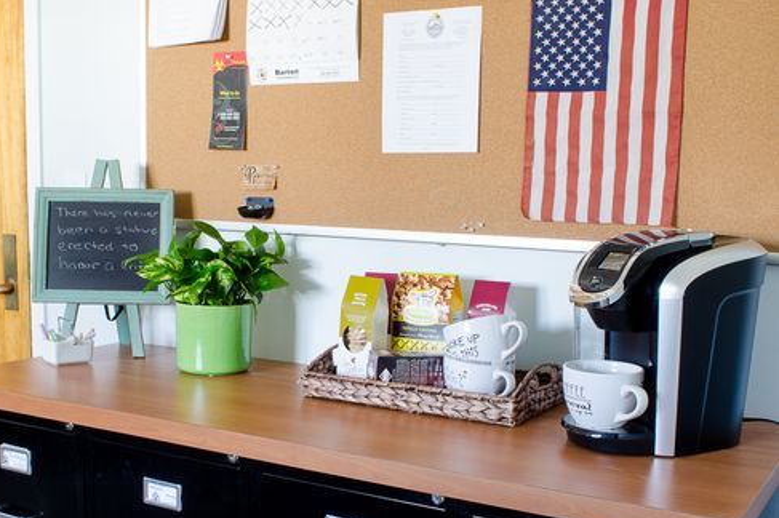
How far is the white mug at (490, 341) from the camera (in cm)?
177.1
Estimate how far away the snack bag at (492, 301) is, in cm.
192.4
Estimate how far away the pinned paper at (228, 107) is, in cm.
232.0
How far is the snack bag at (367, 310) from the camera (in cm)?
198.1
